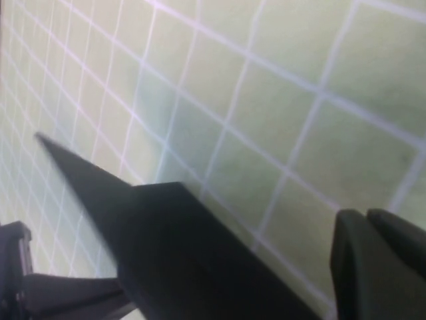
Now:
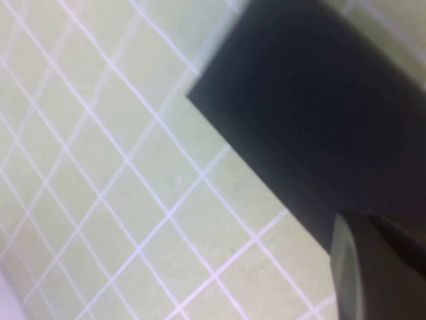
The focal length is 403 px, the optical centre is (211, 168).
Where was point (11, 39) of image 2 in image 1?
[64, 213]
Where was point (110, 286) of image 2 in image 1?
out of view
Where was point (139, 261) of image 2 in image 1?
out of view
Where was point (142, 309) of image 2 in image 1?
out of view
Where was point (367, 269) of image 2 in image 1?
on the gripper
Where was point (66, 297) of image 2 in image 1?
out of view
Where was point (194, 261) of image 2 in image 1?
out of view
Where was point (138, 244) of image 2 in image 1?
out of view
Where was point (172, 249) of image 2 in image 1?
out of view
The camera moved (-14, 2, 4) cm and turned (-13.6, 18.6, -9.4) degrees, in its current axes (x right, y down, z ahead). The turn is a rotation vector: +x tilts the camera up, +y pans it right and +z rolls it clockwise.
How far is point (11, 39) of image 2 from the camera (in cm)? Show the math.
Same point in image 1: (64, 213)
Lens distortion: small
Corrected for the turn = (64, 213) rotated by (13.6, -18.6, 9.4) degrees = (-112, 73)
Parallax in x = -112 - 11 = -123 px
Pixels from centre = -112 - 211 = -323 px
Depth = (focal length · move right - pixels from centre · move ahead) / parallax = (403 · (-14) - (-323) · 4) / (-123) = (-5642 - (-1292)) / (-123) = -4350 / (-123) = 35.4 cm
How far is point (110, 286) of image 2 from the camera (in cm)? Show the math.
Same point in image 1: out of view, so can't triangulate
Depth by eye ≈ 32.1 cm
